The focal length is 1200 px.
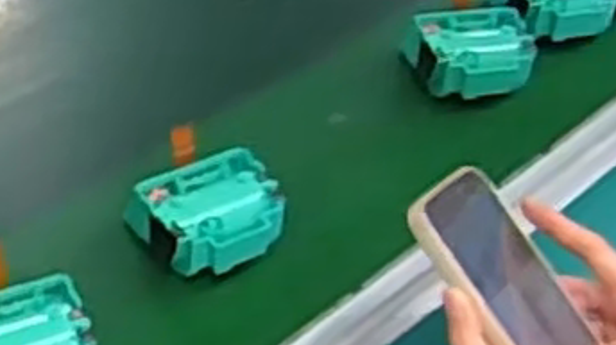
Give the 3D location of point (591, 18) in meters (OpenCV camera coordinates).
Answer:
(0.208, -0.113, 0.890)

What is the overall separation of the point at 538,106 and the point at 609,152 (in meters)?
0.065

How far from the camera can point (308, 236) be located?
68.7cm

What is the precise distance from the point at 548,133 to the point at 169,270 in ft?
0.960

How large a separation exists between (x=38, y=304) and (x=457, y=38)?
36.2 centimetres

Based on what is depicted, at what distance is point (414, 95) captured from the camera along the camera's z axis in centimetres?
85.8

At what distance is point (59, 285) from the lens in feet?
2.049

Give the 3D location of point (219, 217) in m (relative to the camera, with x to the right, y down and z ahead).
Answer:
(-0.051, 0.026, 0.686)

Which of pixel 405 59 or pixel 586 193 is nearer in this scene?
pixel 586 193

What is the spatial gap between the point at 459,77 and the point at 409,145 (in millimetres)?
58

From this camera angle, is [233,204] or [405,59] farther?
[405,59]

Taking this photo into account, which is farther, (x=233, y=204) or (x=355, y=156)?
(x=355, y=156)

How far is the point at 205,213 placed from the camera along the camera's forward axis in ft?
2.259

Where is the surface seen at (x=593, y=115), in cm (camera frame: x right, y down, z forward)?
(19.9, -4.0, 84.5)

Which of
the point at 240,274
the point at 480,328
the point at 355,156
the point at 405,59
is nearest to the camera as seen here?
the point at 480,328

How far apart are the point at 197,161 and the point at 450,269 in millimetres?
199

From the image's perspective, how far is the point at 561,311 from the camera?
62.1 centimetres

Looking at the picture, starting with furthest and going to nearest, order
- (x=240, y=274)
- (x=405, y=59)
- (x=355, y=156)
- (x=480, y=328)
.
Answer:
(x=405, y=59) > (x=355, y=156) > (x=240, y=274) > (x=480, y=328)

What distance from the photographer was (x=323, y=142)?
0.781 m

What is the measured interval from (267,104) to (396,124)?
0.092 metres

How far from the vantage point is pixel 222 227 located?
682 millimetres

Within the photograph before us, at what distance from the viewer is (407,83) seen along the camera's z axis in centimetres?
86.9

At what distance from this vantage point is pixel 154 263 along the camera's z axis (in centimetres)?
69.8
